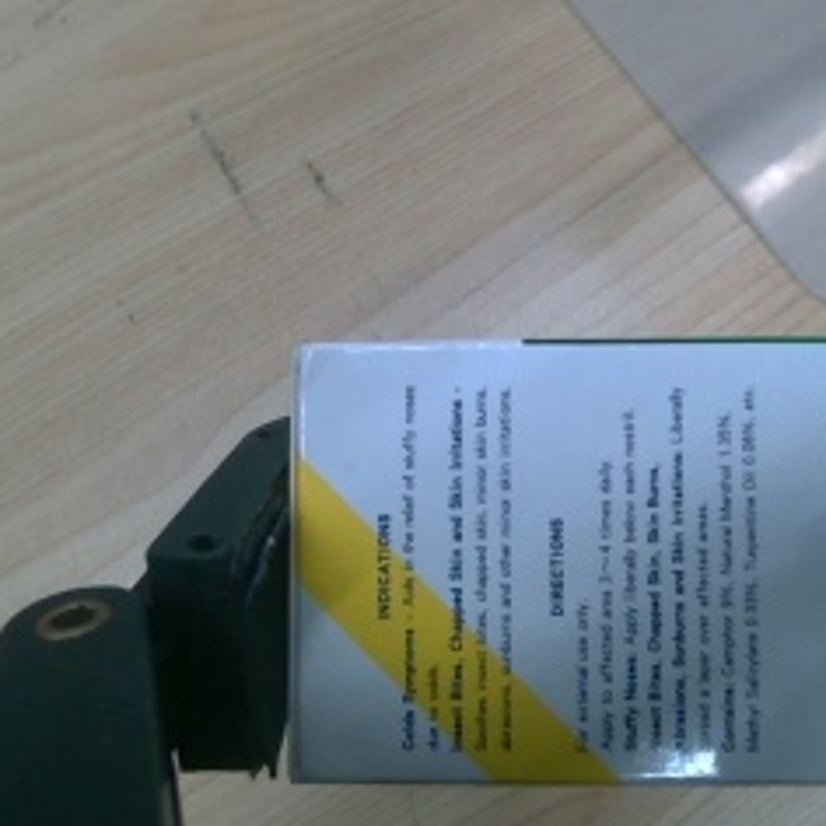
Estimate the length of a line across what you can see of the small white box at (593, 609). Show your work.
True span ≈ 4.6 cm
Endpoints: (593, 344), (593, 782)
Span in pixels = 782 - 344 = 438 px
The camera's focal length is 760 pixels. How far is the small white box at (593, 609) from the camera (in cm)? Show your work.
Distance = focal length · true span / span in pixels = 760 · 4.6 / 438 = 8.0 cm
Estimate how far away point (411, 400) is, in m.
0.083
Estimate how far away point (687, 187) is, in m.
0.208
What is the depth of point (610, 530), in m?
0.080
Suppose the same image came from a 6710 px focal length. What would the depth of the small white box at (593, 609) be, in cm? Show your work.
Distance = focal length · true span / span in pixels = 6710 · 4.6 / 438 = 70.5 cm
